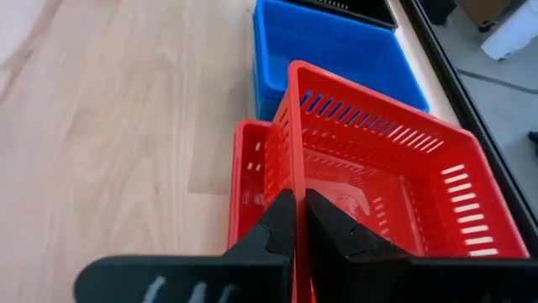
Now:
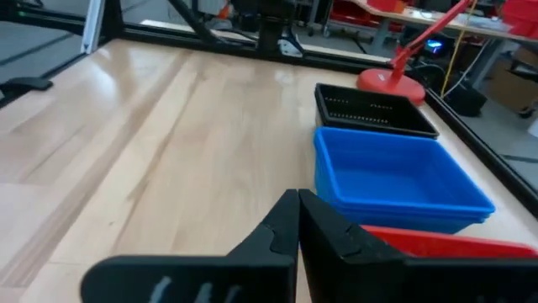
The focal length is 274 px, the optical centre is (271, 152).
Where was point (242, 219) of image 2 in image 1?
[161, 104]
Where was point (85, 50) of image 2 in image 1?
out of view
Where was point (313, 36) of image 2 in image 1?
out of view
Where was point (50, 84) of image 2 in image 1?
out of view
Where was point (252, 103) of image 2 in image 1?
out of view
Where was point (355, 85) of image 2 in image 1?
out of view
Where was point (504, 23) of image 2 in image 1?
out of view
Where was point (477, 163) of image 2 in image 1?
[427, 66]
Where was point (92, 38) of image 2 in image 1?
out of view
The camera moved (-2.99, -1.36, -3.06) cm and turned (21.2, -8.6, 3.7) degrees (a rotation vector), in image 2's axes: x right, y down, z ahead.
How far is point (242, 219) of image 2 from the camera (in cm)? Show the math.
Match in image 1: (161, 104)
Lens distortion: small
Without the rotation = (161, 104) rotated by (-21.2, 8.6, -3.7) degrees = (207, 212)
Disparity in x = 207 - 242 = -35 px
Pixels from centre = 207 - 271 = -64 px
Depth = (focal length * move right - pixels from centre * move ahead) / disparity = (274 * (-2.99) - (-64) * (-3.06)) / (-35) = (-819.26 - 195.84) / (-35) = -1015.1 / (-35) = 29.0 cm
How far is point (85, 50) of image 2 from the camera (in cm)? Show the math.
Match in image 1: out of view, so can't triangulate
Depth ~ 53.6 cm
